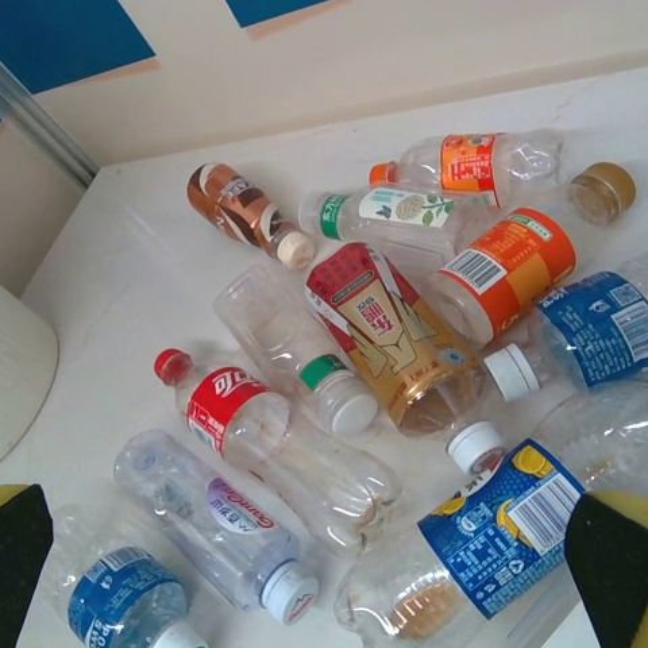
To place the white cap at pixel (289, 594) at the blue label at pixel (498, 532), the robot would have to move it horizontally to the right in the image.
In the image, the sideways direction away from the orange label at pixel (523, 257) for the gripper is left.
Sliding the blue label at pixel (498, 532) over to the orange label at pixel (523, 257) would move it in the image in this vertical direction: up.
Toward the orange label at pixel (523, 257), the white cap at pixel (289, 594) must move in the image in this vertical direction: up.
